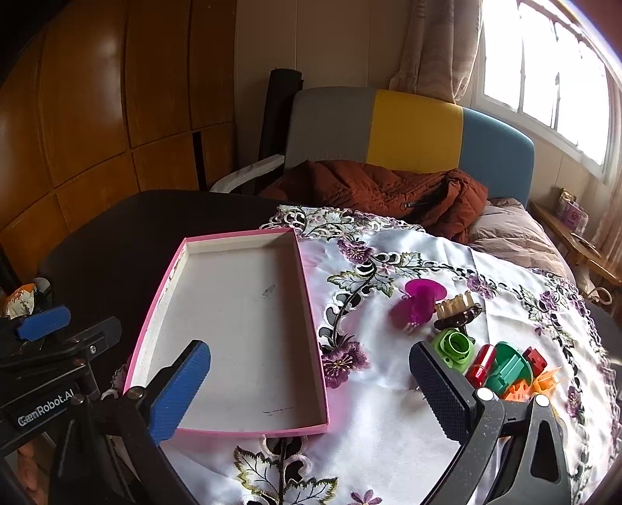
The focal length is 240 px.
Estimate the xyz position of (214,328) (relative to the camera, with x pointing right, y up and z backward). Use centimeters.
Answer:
(-11.0, -6.6, -25.8)

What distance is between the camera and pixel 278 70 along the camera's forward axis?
0.898 meters

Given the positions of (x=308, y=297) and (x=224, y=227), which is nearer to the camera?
(x=308, y=297)

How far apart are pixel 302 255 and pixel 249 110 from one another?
1330mm

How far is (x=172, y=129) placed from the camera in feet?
2.824

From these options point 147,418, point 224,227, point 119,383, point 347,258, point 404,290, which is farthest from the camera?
point 224,227

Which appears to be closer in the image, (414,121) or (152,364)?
(152,364)

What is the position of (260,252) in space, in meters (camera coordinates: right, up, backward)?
(-0.078, 0.031, -0.376)

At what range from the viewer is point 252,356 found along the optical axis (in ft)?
0.762

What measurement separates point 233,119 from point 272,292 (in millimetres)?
1420

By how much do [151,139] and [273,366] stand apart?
110.6 centimetres

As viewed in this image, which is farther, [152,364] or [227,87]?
[227,87]

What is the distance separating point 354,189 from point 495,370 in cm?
61.7

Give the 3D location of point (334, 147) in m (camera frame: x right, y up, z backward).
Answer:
(0.107, 0.529, -0.911)

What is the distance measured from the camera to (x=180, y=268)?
1.089 feet

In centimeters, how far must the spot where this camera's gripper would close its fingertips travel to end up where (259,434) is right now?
10.0

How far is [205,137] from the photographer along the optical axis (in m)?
1.054

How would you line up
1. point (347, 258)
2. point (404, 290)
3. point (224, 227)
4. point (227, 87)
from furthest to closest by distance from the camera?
point (227, 87) > point (224, 227) > point (347, 258) > point (404, 290)

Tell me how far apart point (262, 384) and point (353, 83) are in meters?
1.310

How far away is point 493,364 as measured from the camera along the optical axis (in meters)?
0.204

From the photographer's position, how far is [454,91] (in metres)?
0.653

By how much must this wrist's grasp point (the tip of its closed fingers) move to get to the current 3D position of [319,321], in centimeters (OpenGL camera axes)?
(1.1, -2.2, -14.8)

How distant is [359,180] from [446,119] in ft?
1.604

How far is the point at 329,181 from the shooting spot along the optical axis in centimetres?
73.2

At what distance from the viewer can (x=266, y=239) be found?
1.259ft

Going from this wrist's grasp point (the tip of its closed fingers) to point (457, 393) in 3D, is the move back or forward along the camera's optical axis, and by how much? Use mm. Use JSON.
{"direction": "back", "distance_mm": 65}

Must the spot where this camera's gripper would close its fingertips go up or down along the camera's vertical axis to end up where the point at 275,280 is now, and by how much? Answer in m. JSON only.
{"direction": "up", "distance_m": 0.025}
